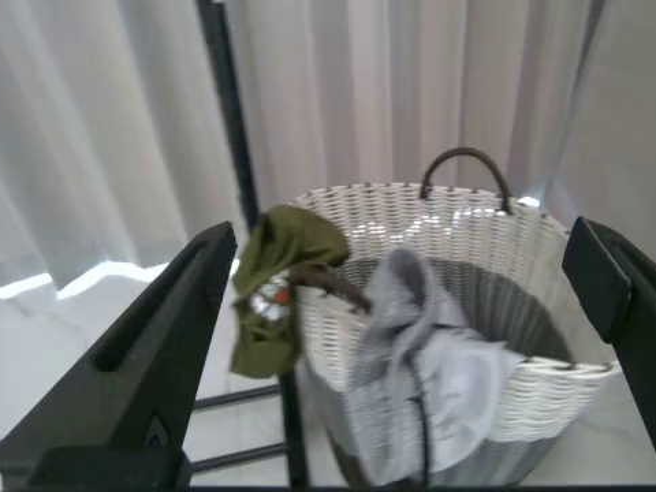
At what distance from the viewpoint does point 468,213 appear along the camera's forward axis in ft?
2.27

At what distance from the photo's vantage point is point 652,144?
3.182 ft

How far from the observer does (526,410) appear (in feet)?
1.46

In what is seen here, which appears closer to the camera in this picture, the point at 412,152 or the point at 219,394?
the point at 219,394

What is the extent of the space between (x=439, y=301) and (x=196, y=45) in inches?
38.16

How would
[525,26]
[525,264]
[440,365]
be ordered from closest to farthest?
1. [440,365]
2. [525,264]
3. [525,26]

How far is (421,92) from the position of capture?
1261 millimetres

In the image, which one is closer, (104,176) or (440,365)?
(440,365)

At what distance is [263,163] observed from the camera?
1293mm

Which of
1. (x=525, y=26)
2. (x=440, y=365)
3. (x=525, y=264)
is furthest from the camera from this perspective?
(x=525, y=26)

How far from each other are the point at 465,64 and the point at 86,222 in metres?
1.17

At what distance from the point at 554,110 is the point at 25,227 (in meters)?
1.57

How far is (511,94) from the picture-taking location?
1.31m

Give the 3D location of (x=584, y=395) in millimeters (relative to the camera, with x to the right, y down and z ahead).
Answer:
(254, 149, 417)

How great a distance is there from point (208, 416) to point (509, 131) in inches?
46.42

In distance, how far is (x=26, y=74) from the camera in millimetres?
1093

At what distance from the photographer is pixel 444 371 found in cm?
41.3

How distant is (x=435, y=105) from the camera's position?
4.231 feet

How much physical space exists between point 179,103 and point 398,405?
3.327ft

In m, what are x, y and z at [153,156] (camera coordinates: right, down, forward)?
(-0.468, -0.242, 1.247)

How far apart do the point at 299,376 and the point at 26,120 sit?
36.10 inches

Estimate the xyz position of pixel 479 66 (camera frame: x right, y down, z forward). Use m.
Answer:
(0.436, -0.518, 1.246)
